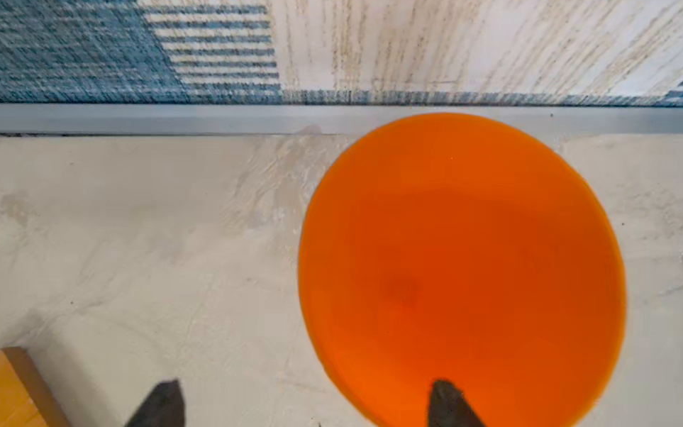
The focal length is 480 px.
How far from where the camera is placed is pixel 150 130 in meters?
0.31

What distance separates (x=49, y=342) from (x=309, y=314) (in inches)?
9.04

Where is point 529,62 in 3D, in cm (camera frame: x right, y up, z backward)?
(11.2, 8.7, -29.1)

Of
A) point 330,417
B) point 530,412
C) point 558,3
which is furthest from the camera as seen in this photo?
point 330,417

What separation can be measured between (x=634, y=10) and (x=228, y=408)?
0.29 metres

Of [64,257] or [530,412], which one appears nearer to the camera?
[530,412]

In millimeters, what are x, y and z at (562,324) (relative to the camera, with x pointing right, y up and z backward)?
(55, -25, -132)

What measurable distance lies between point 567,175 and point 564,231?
1.4 cm

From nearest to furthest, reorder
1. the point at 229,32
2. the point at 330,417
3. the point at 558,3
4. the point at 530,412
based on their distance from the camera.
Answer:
the point at 530,412 < the point at 558,3 < the point at 229,32 < the point at 330,417

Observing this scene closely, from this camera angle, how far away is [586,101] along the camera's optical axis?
1.101 ft

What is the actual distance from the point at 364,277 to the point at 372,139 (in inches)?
1.43

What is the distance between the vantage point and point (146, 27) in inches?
10.04

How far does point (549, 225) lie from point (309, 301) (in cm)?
6.8

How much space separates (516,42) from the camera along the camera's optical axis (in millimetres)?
272

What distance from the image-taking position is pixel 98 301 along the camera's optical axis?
0.29 metres

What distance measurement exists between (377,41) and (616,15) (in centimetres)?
12.2

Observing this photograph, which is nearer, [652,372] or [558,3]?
[558,3]

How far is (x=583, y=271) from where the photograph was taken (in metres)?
0.13

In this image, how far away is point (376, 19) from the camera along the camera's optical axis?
252 mm

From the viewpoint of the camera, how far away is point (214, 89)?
324 mm

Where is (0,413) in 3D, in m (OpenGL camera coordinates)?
(-0.182, -0.098, -0.256)

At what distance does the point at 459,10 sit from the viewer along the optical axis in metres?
0.24

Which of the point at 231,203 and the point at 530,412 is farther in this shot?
the point at 231,203
